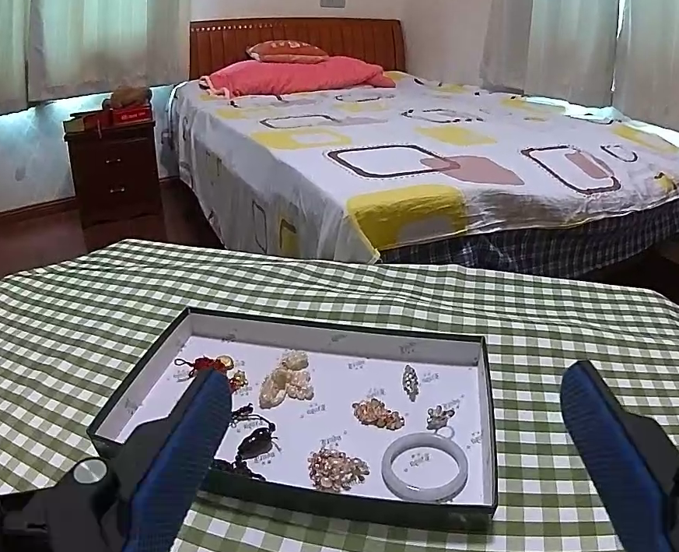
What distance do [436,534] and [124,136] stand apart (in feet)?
7.41

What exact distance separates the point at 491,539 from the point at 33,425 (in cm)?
43.2

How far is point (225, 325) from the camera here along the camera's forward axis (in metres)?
0.53

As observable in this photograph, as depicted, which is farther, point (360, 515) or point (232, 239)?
point (232, 239)

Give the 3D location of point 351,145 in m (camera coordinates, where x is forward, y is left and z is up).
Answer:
(1.064, -0.024, 0.296)

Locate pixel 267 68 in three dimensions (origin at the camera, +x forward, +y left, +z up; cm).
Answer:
(220.5, 37.7, 102.1)

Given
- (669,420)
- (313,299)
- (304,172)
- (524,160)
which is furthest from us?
(524,160)

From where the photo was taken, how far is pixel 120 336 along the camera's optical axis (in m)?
0.54

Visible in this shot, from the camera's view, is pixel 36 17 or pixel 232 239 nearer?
pixel 232 239

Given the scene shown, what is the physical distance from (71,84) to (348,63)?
150.0cm

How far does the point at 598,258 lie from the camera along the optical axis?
107.2 cm

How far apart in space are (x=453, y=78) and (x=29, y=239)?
250.7 cm

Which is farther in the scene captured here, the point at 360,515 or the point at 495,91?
the point at 495,91

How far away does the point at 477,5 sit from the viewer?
2.21m

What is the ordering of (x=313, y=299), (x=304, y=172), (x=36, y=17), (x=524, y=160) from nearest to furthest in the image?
1. (x=313, y=299)
2. (x=304, y=172)
3. (x=524, y=160)
4. (x=36, y=17)

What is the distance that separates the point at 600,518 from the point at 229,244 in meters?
1.31

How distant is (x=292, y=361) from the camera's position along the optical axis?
482 mm

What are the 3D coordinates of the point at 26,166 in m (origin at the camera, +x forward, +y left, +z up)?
(2.196, 1.776, 0.570)

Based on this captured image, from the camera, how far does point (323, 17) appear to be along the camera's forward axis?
102.58 inches

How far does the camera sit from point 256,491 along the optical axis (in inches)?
12.95

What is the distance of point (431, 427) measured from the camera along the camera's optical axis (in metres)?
0.41

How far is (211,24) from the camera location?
91.78 inches

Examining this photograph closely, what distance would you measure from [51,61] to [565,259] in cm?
245.8
